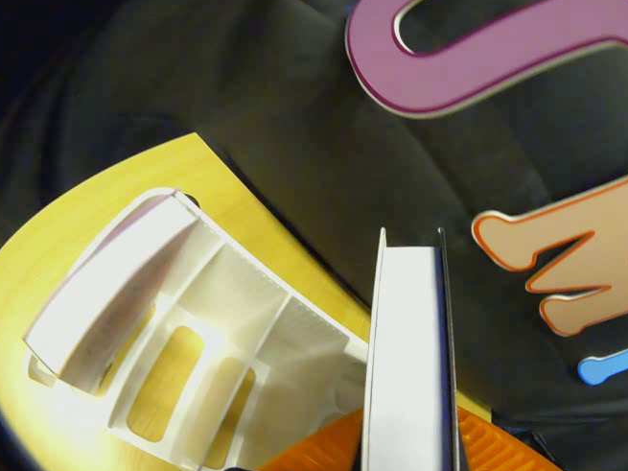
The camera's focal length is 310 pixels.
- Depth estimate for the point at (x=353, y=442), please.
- About 3.3 inches
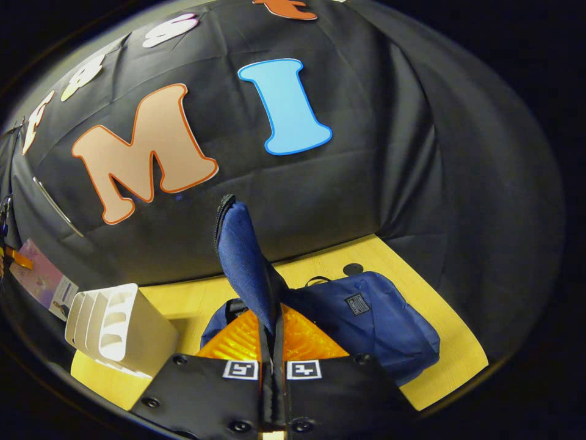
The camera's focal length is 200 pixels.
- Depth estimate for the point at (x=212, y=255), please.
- About 20.3 inches
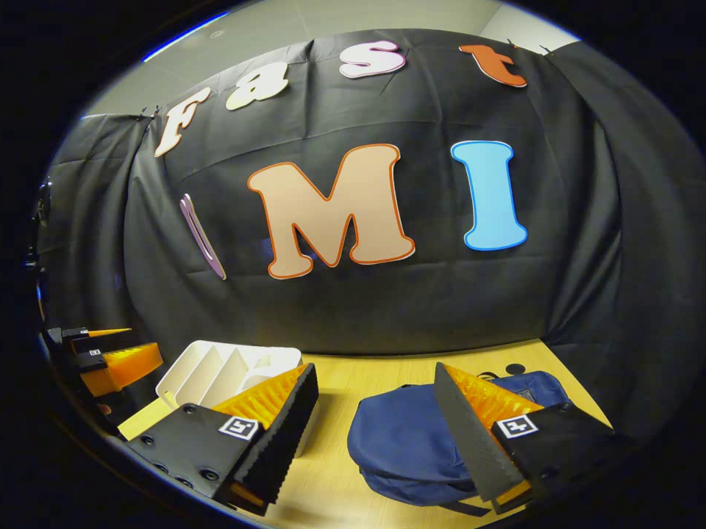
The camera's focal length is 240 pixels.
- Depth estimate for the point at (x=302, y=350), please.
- About 26.5 inches
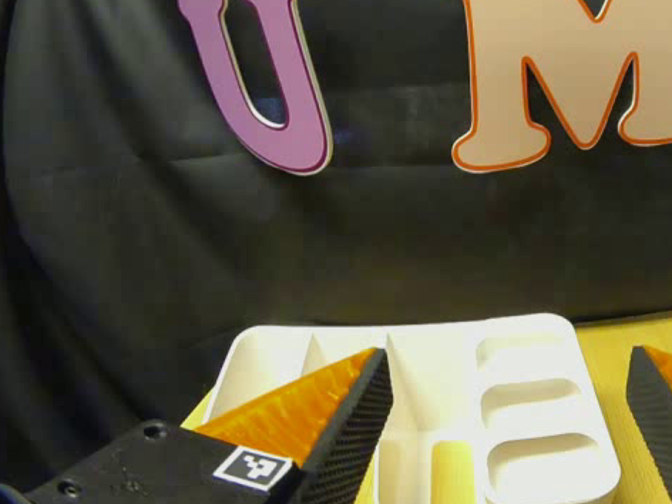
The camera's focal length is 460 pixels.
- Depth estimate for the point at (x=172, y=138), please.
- About 21.9 inches
